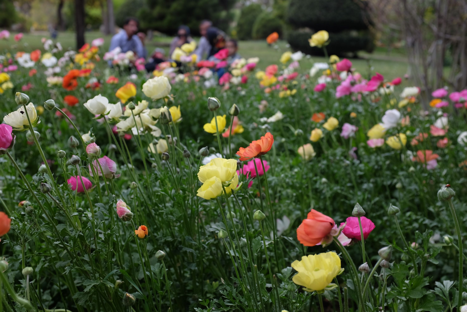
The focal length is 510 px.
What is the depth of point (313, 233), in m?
0.826
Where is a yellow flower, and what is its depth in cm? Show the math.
Pixel: (316, 270)
Endpoints: (292, 280), (340, 260)
Apparent span = sqrt((340 - 292)^2 + (280 - 260)^2) = 52 px
True span: about 8.3 cm
Distance from the camera = focal length * true span / apparent span = 510 * 8.3 / 52 = 81.4 cm
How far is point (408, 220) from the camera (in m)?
1.193
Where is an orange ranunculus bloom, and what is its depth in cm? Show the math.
Pixel: (314, 228)
Endpoints: (299, 241), (329, 216)
Apparent span = sqrt((329 - 299)^2 + (241 - 216)^2) = 39 px
True span: about 6.3 cm
Distance from the camera = focal length * true span / apparent span = 510 * 6.3 / 39 = 82.4 cm
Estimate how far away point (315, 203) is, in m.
1.254
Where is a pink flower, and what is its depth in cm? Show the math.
Pixel: (356, 227)
Endpoints: (342, 229), (375, 226)
Apparent span = sqrt((375 - 342)^2 + (229 - 226)^2) = 33 px
True span: about 5.8 cm
Distance from the camera = focal length * true span / apparent span = 510 * 5.8 / 33 = 89.6 cm
